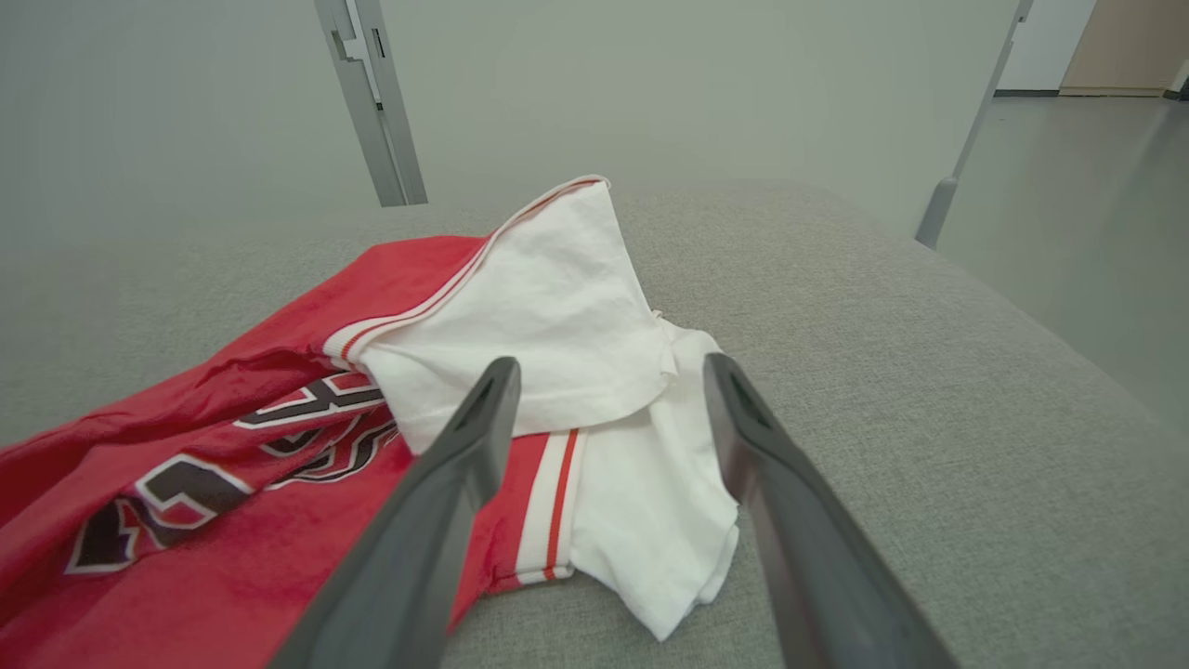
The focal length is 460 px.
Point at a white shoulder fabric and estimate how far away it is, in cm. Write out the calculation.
Position in the image: (551, 308)
Endpoints: (382, 389), (639, 286)
Size in the image = sqrt((639 - 382)**2 + (389 - 286)**2) = 277 px
Real size ~ 12.8 cm
Distance from the camera = focal length * real size / size in the image = 460 * 12.8 / 277 = 21.3 cm
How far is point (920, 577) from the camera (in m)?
0.168
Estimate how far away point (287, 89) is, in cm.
63.1
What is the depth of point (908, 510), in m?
0.189
